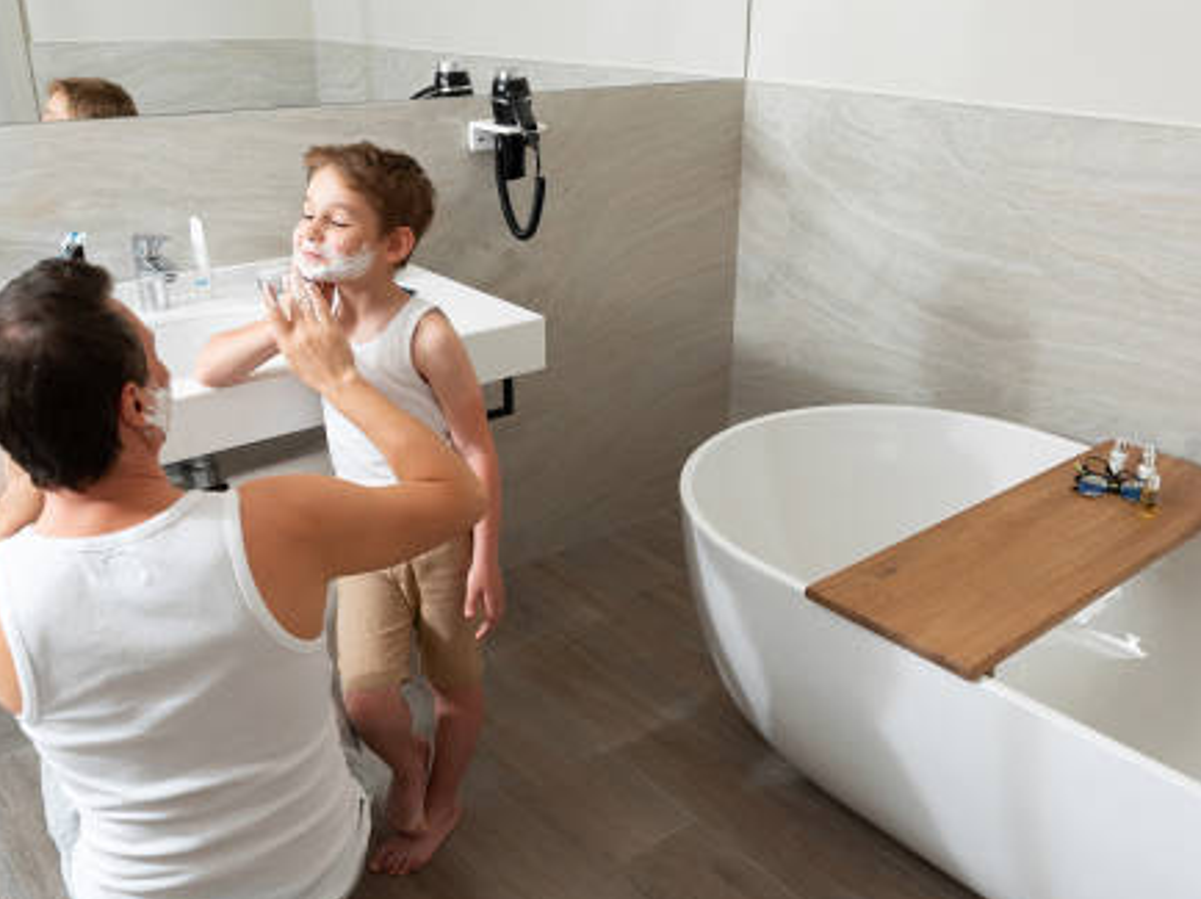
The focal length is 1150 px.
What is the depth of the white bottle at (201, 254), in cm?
206.2
